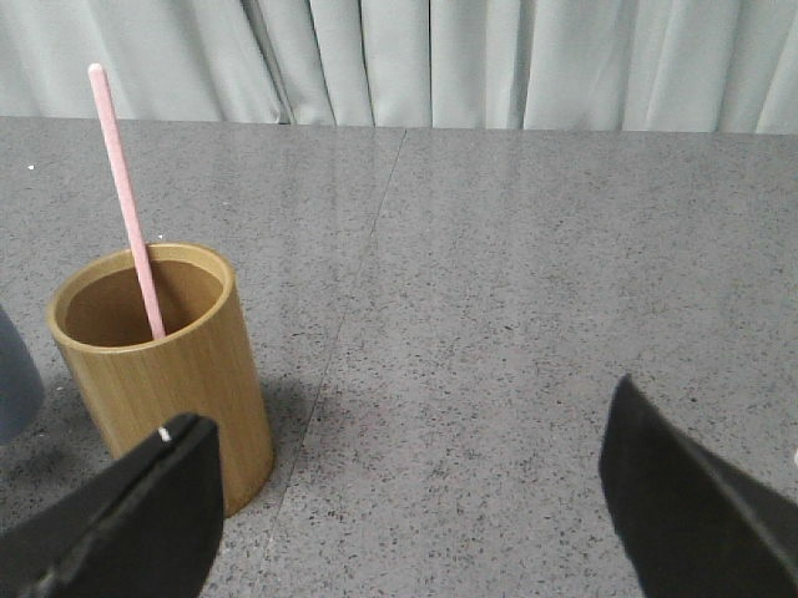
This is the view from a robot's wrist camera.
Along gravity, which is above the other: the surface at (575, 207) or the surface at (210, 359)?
The surface at (210, 359).
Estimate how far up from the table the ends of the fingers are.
8.0in.
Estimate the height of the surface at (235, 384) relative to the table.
3.3in.
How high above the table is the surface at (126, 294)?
4.2in.
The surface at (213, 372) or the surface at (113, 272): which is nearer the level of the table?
The surface at (213, 372).
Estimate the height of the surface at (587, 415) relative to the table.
0.0in.
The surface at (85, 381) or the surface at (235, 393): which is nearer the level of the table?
The surface at (235, 393).
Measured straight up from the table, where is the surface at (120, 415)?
3.6in.
